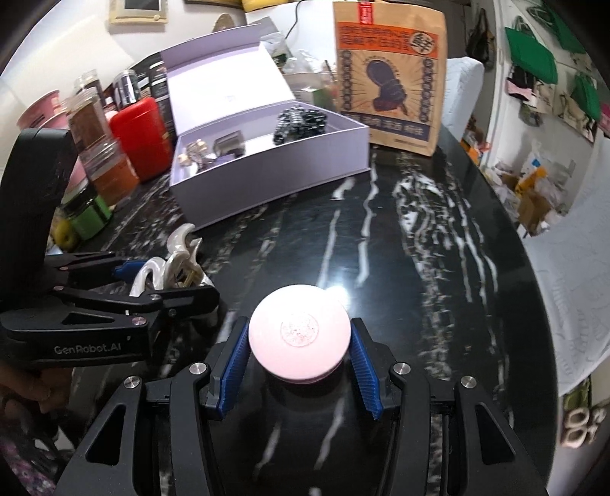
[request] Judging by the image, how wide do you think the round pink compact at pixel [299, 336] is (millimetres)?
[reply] I'd estimate 48 millimetres.
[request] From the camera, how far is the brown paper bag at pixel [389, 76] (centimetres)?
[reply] It's 23 centimetres away.
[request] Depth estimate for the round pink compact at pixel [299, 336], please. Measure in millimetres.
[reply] Maybe 104 millimetres.
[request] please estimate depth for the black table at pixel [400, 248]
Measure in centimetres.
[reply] Estimated at 18 centimetres.
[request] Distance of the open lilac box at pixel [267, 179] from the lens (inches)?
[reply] 9 inches or so.
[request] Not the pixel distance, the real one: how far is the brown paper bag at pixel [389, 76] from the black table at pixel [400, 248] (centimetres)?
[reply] I'd say 25 centimetres.
